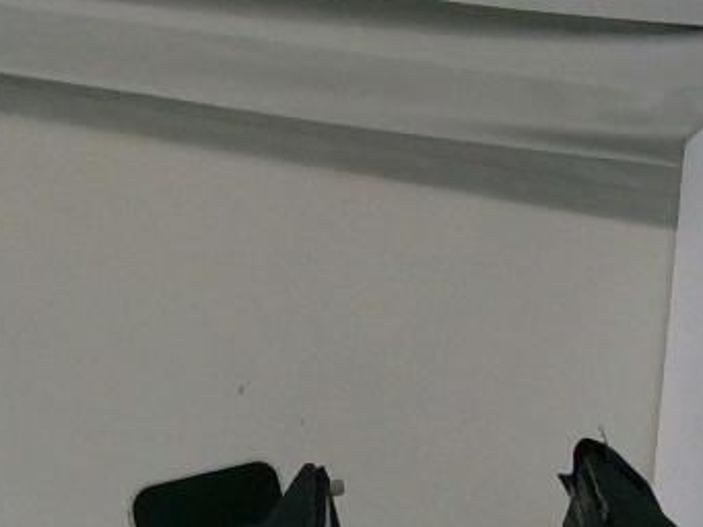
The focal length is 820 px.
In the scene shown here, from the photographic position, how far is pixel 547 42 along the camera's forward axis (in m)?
0.69

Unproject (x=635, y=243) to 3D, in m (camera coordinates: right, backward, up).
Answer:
(0.318, -0.919, 0.022)

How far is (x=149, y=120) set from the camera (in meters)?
0.98

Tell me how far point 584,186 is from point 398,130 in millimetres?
221

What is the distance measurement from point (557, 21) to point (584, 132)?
0.23 metres

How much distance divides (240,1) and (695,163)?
0.49 m

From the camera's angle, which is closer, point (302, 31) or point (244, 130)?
point (302, 31)

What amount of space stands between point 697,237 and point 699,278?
4.4 cm

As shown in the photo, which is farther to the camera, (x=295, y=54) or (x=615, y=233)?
(x=615, y=233)

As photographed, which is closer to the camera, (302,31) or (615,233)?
(302,31)

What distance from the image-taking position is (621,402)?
887 millimetres

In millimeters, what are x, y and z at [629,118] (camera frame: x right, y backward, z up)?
(281, -834, 147)

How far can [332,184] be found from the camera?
37.57 inches

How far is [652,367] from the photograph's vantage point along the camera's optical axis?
2.924 ft

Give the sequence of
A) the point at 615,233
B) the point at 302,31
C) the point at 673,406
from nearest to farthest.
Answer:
1. the point at 302,31
2. the point at 673,406
3. the point at 615,233

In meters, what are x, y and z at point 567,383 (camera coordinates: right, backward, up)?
(0.237, -0.896, -0.133)

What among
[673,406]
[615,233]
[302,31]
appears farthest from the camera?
[615,233]

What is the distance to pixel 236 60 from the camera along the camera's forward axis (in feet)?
2.59

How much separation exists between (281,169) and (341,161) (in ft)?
0.23

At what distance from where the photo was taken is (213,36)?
28.87 inches

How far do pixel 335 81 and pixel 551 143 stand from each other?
0.26m

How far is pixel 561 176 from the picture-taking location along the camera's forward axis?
0.94m

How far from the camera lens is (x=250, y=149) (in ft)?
3.17
